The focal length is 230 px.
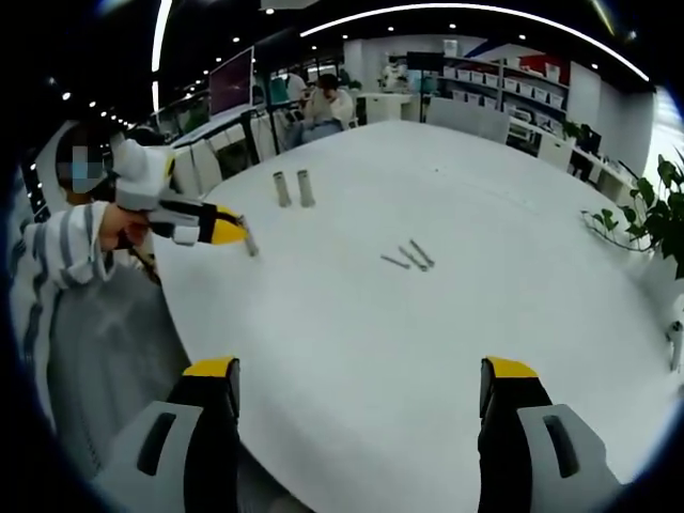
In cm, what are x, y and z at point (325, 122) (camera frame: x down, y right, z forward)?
(-136.2, -27.2, 191.1)

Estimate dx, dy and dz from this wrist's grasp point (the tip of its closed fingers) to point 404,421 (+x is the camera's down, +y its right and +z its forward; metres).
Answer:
(0.071, 0.039, 0.025)

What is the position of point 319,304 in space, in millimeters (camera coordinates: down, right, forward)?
(47, -38, 245)

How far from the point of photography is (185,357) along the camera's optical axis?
8.09 inches

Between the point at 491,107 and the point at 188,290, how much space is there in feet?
17.844

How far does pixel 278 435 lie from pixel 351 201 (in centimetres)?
36.6

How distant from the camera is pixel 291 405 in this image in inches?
6.53

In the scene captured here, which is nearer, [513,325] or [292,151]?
[513,325]

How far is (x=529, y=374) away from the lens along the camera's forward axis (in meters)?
0.069

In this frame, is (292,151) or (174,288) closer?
(174,288)

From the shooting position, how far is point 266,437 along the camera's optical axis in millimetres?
142

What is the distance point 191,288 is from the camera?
0.272 meters

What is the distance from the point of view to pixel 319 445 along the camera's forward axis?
13.9cm

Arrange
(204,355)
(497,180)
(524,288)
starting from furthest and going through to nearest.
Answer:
(497,180) > (524,288) > (204,355)

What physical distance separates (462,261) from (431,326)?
11.1 cm

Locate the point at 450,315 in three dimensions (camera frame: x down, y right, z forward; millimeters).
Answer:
(58, 103, 221)

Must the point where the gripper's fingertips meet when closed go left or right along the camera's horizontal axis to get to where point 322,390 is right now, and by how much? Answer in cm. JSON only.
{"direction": "left", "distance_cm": 3.1}

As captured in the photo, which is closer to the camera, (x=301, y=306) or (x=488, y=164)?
(x=301, y=306)

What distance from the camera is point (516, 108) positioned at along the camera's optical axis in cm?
287.3

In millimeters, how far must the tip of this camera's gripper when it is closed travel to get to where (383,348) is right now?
84

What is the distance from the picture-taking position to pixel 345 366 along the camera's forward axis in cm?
19.3

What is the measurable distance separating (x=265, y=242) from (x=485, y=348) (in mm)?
327

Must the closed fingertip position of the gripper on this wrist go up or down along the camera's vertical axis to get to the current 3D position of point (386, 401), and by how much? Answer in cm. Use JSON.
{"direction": "down", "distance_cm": 5.8}

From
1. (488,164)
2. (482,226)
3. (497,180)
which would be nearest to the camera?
(482,226)

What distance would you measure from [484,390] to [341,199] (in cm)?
38.0

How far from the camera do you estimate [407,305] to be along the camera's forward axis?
0.236m

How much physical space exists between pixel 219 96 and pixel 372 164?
720mm
